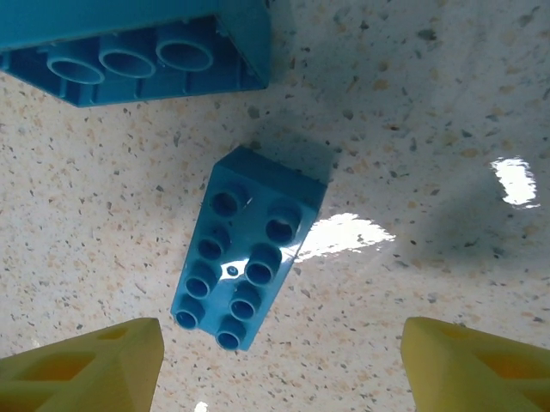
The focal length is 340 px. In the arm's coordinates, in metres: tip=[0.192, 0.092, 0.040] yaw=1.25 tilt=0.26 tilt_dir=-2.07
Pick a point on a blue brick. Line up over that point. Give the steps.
Blue brick: pixel (245, 249)
Where the gripper would land: (303, 269)
Gap right in the image ≈ -0.016 m
Gap up in the image ≈ 0.016 m
Image right, in the arm's axes = (cos(yaw), sin(yaw)) = (cos(1.25), sin(1.25)) = (0.315, 0.949)
Image up, in the arm's axes = (-sin(yaw), cos(yaw)) = (-0.949, 0.315)
Move = gap right × image right + gap up × image up = -0.016 × (0.315, 0.949) + 0.016 × (-0.949, 0.315) = (-0.020, -0.010) m
Goal = tip + move = (0.192, 0.092) + (-0.020, -0.010) = (0.172, 0.082) m
Length of the move = √((-0.020)² + (-0.010)²) = 0.022 m
Lined up before the move (within 0.02 m)? 0.022 ≥ 0.02, so no
